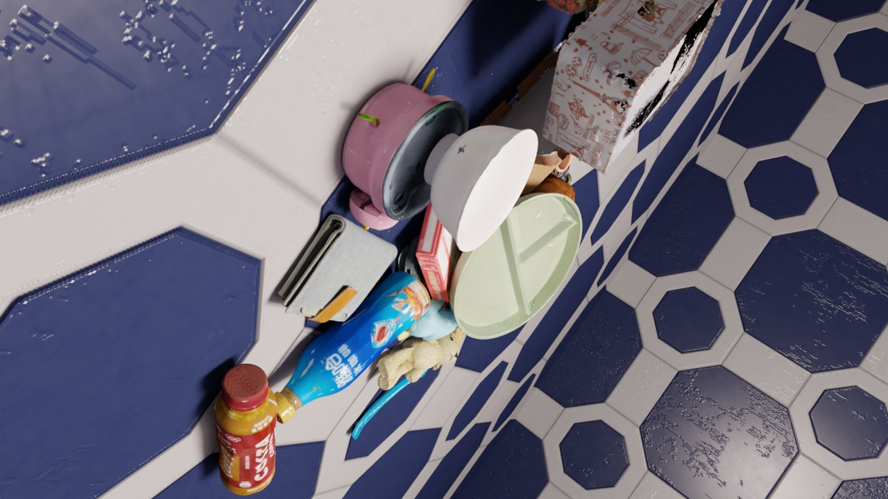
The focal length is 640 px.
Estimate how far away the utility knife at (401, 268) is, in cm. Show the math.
Opposite edges: (403, 248), (402, 341)
Real size across the view ≈ 12.2 cm
Apparent size = √((403 − 402)² + (341 − 248)²) = 93 px
Depth = focal length × real size ÷ apparent size = 640 × 12.2 ÷ 93 = 84.0 cm
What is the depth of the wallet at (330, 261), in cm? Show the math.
Opposite edges: (360, 226), (298, 315)
Real size across the view ≈ 10.9 cm
Apparent size = √((360 − 298)² + (315 − 226)²) = 108 px
Depth = focal length × real size ÷ apparent size = 640 × 10.9 ÷ 108 = 64.6 cm
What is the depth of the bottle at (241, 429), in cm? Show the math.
Opposite edges: (245, 363), (245, 495)
Real size across the view ≈ 13.1 cm
Apparent size = 495 − 363 = 132 px
Depth = focal length × real size ÷ apparent size = 640 × 13.1 ÷ 132 = 63.5 cm
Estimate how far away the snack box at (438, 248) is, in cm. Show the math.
Opposite edges: (428, 205), (449, 302)
Real size across the view ≈ 12.3 cm
Apparent size = √((449 − 428)² + (302 − 205)²) = 99 px
Depth = focal length × real size ÷ apparent size = 640 × 12.3 ÷ 99 = 79.5 cm
